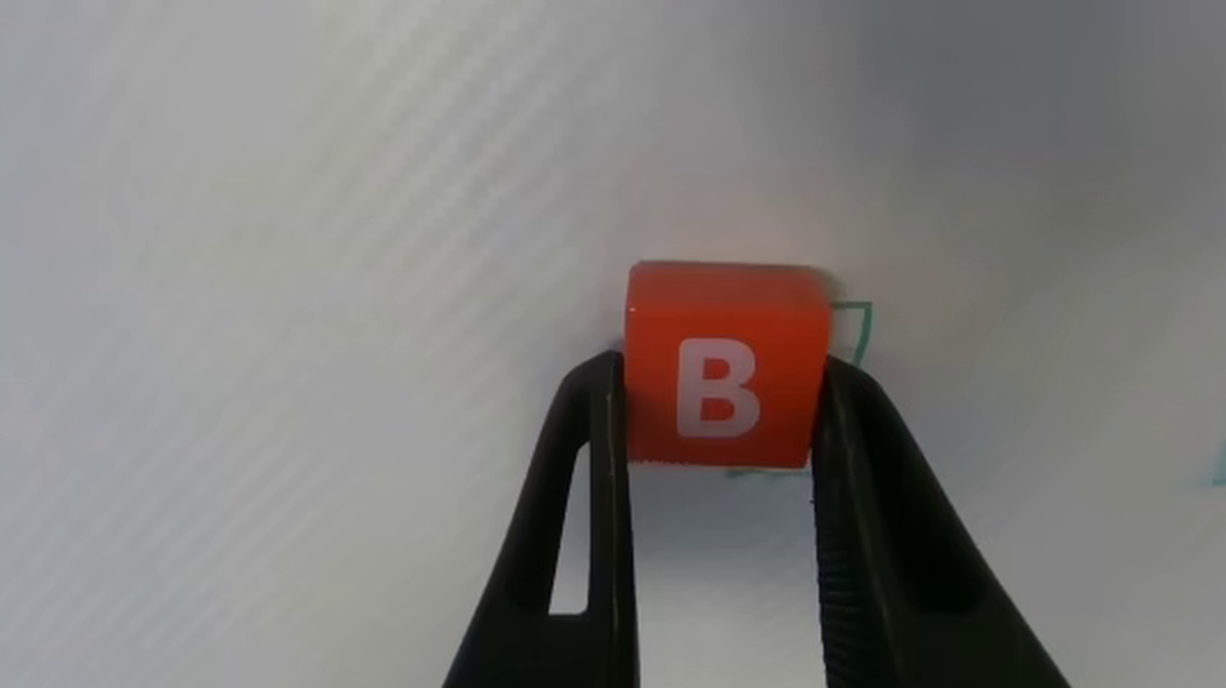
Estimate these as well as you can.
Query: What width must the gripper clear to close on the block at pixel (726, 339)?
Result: about 0.030 metres
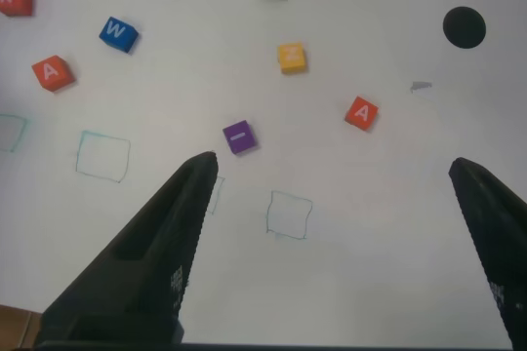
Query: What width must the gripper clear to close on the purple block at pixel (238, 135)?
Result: about 0.029 metres
